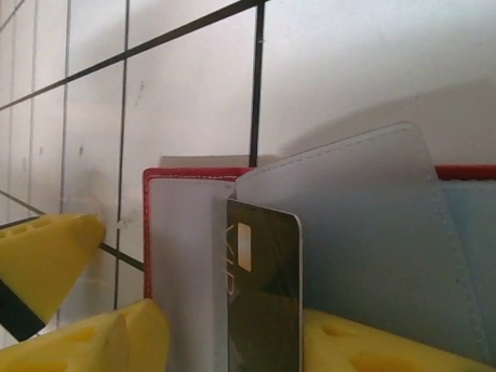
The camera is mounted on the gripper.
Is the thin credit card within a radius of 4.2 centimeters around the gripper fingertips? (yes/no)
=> yes
